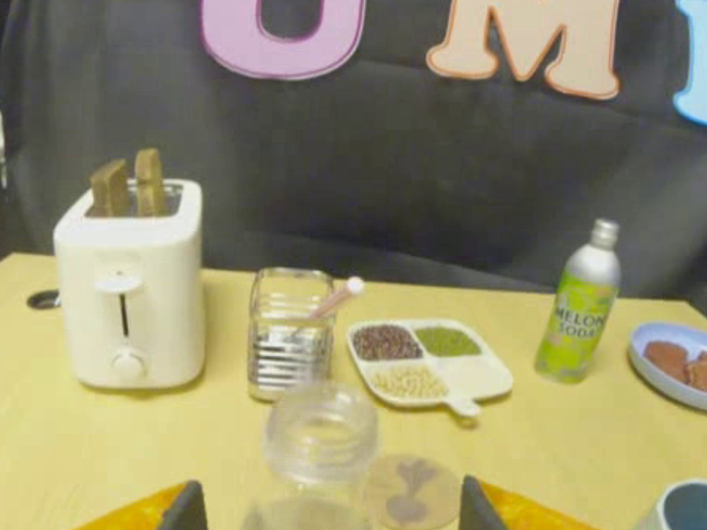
**Question:** What's the camera's distance to the surface at (x=92, y=260)?
A: 0.684 m B: 0.357 m
**Answer:** B

**Question:** quick check: the surface at (x=435, y=491) or the surface at (x=476, y=323) closer to cam?
A: the surface at (x=476, y=323) B: the surface at (x=435, y=491)
**Answer:** B

**Question:** Distance of the surface at (x=162, y=472) from the lens?
A: 0.334 m B: 0.174 m
**Answer:** A

**Question:** Please report the distance between the lens and the surface at (x=236, y=102).
A: 1.115 m B: 0.463 m C: 0.719 m D: 1.731 m
**Answer:** C

**Question:** What's the range from the camera to the surface at (x=359, y=155)?
A: 0.393 m B: 0.765 m
**Answer:** B

